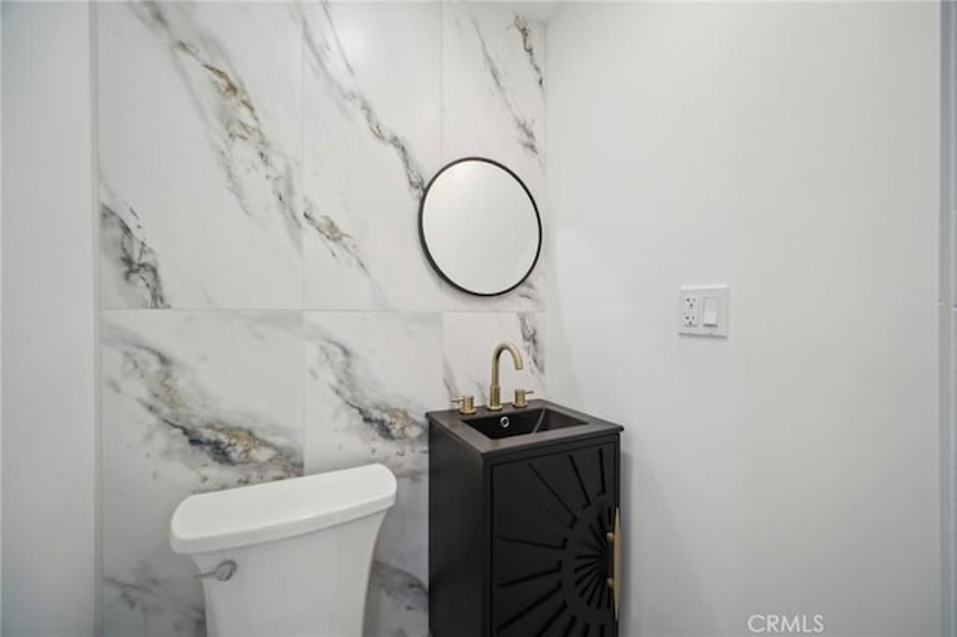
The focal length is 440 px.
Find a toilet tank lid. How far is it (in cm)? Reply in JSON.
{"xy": [280, 509], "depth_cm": 102.1}
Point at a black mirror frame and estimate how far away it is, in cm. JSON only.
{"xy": [426, 247], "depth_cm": 129.3}
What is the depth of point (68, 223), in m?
0.99
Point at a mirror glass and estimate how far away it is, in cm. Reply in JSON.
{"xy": [480, 226], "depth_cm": 137.1}
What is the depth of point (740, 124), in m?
0.94
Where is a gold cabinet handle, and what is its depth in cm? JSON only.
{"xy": [616, 561], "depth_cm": 110.5}
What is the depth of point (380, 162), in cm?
125.3
